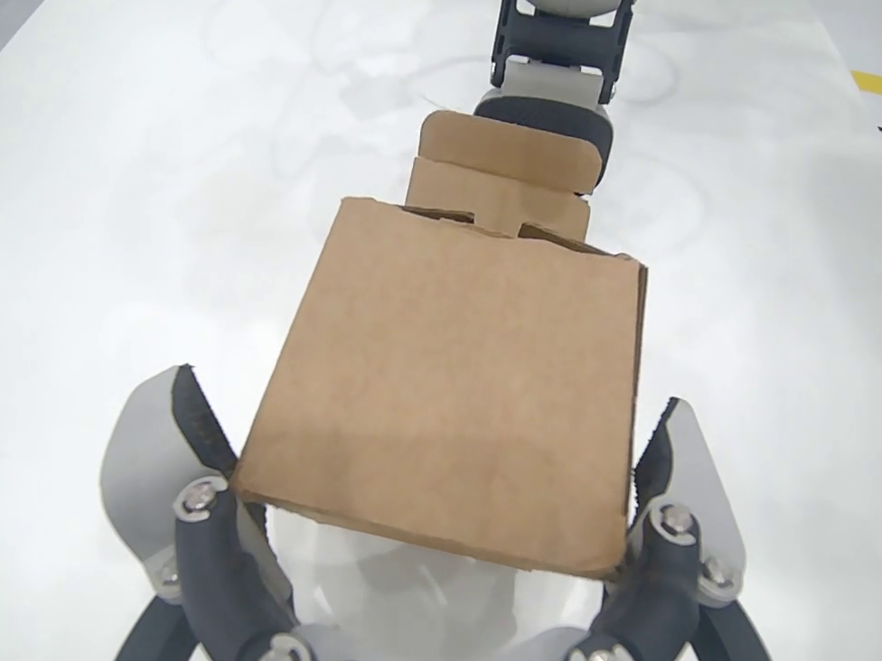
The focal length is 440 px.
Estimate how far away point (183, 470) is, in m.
0.086
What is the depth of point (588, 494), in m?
0.090
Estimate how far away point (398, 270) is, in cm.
10.8
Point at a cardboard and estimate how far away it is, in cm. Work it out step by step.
Location: (448, 398)
Opposite edges: (292, 326), (633, 406)
Size in pixels = √((633 - 292)² + (406 - 326)²) = 350 px
Actual size ≈ 8.2 cm
Distance = focal length × actual size / size in pixels = 440 × 8.2 / 350 = 10.3 cm
